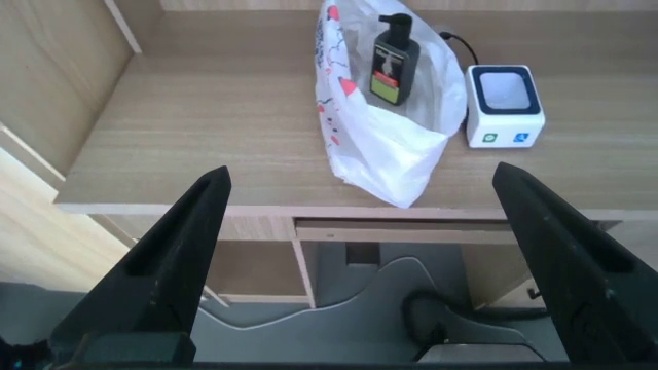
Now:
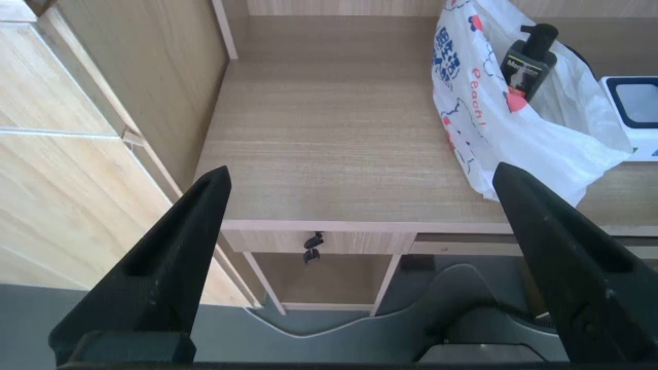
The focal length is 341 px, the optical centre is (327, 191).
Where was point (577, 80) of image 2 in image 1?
[445, 69]
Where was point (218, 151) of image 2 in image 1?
[103, 140]
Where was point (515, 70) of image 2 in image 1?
[383, 59]
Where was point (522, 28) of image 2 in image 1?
[381, 17]
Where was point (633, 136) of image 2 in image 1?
[488, 122]
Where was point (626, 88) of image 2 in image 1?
[490, 77]
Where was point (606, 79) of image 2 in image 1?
[472, 68]
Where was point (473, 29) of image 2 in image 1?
[328, 18]
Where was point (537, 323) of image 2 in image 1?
[476, 315]
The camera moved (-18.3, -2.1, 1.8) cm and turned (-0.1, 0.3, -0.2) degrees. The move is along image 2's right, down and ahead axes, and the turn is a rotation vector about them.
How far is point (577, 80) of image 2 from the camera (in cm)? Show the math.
In image 1: (445, 69)
Lens distortion: small
Corrected for the turn = (445, 69) rotated by (0.1, -0.3, 0.2) degrees = (444, 69)
Disparity in x = 444 - 577 = -133 px
Pixels from centre = 444 - 327 = 117 px
Depth = (focal length * move right - pixels from centre * move ahead) / disparity = (341 * (-18.3) - 117 * 1.8) / (-133) = (-6240.3 - 210.6) / (-133) = -6450.9 / (-133) = 48.5 cm
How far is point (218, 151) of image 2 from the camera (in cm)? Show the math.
In image 1: (103, 140)
Lens distortion: small
Corrected for the turn = (103, 140) rotated by (0.1, -0.3, 0.2) degrees = (101, 138)
Disparity in x = 101 - 218 = -117 px
Pixels from centre = 101 - 327 = -226 px
Depth = (focal length * move right - pixels from centre * move ahead) / disparity = (341 * (-18.3) - (-226) * 1.8) / (-117) = (-6240.3 - (-406.8)) / (-117) = -5833.5 / (-117) = 49.9 cm
